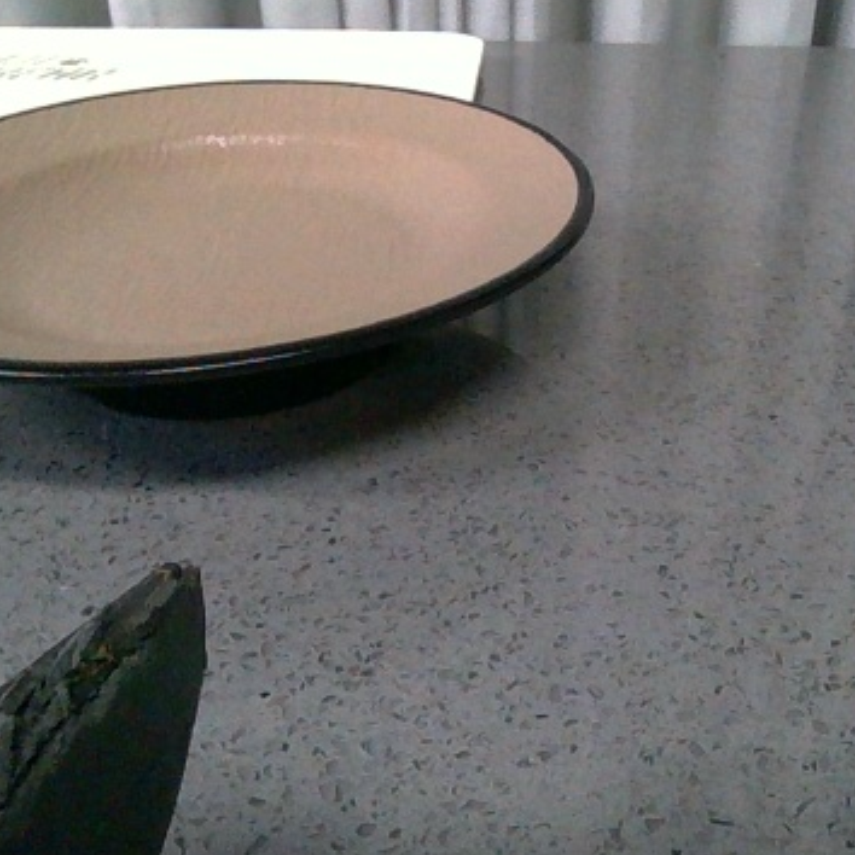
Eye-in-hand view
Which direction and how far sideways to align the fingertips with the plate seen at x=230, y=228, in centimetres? left by 10.0 cm
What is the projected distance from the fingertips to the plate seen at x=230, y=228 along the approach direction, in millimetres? 237 mm
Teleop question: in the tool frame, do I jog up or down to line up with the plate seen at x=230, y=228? down
